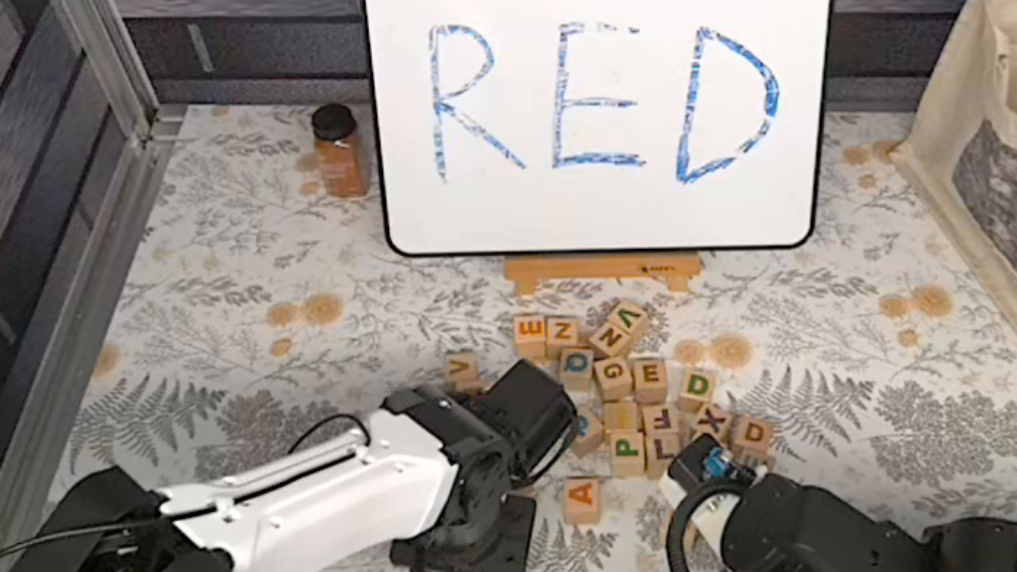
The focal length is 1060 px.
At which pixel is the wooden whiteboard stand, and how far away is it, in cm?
(526, 269), 104.3 cm
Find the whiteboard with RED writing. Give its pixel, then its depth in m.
(526, 101), 0.979 m
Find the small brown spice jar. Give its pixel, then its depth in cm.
(340, 152), 110.3 cm
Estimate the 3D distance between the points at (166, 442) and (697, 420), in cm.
48.5
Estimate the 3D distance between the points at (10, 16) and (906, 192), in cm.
92.7
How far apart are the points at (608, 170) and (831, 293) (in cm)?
26.9
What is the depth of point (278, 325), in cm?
105.4
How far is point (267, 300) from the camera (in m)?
1.073
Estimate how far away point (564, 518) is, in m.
0.918
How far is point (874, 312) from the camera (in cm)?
106.0
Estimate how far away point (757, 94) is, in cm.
97.3
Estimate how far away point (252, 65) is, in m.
1.235
